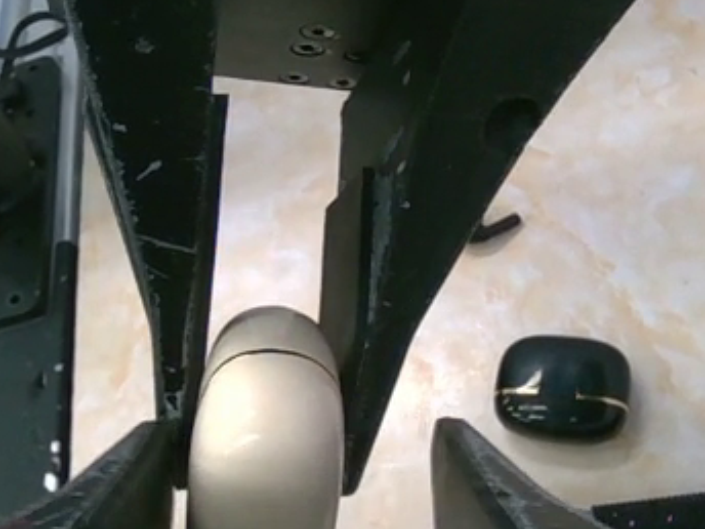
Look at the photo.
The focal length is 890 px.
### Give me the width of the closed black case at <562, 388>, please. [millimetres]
Around 53 millimetres across.

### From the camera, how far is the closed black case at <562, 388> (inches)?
13.9 inches.

